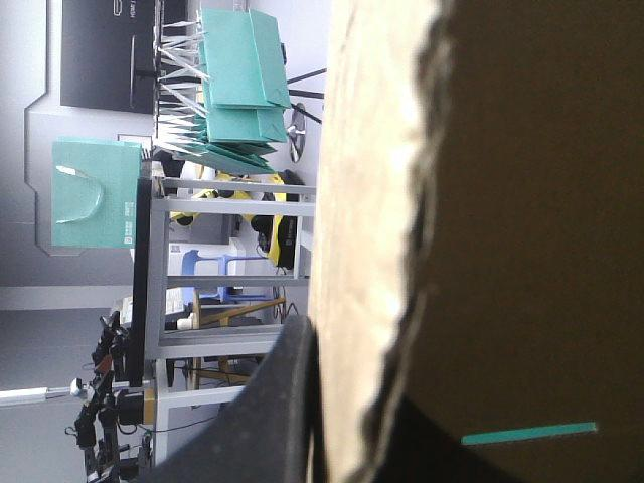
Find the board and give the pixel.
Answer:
(522,201)

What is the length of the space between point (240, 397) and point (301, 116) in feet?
10.057

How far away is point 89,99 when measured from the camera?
14.460ft

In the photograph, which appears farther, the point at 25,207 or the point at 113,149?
the point at 25,207

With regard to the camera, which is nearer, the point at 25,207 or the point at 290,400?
the point at 290,400

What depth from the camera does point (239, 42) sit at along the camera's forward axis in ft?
6.192

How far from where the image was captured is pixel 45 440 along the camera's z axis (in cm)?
332.5

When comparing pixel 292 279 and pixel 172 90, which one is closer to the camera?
pixel 172 90

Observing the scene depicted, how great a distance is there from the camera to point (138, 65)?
83.41 inches

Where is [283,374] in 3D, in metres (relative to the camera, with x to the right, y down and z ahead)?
(-0.006, 0.027, 0.087)

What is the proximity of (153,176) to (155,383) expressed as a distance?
753mm

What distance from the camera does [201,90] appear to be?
1942 mm

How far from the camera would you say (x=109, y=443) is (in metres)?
1.771

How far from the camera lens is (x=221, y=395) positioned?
1.762 meters

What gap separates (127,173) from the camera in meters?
1.884

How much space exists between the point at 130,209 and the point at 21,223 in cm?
323.6

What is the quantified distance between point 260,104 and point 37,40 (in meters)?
3.413

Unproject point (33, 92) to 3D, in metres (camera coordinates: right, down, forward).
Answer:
(-2.444, -1.072, 4.321)
